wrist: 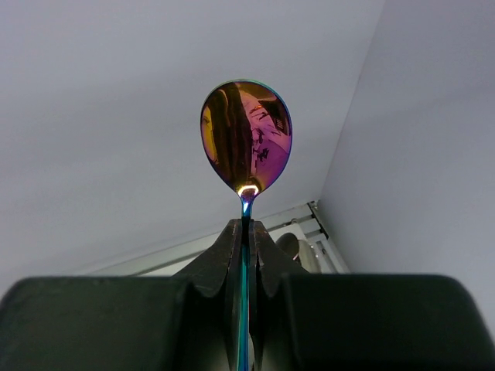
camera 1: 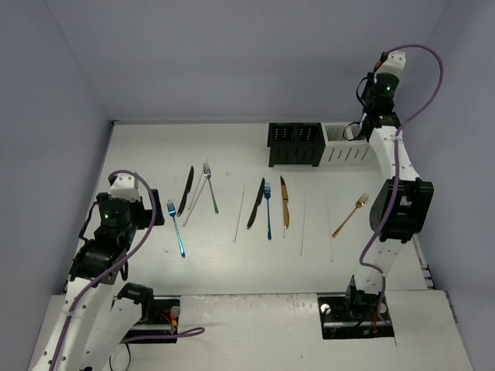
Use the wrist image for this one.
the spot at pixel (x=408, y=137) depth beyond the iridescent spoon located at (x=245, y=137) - 0.168 m
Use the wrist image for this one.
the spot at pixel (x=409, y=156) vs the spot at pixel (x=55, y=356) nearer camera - the spot at pixel (x=55, y=356)
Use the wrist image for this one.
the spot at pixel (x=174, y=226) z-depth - 0.438 m
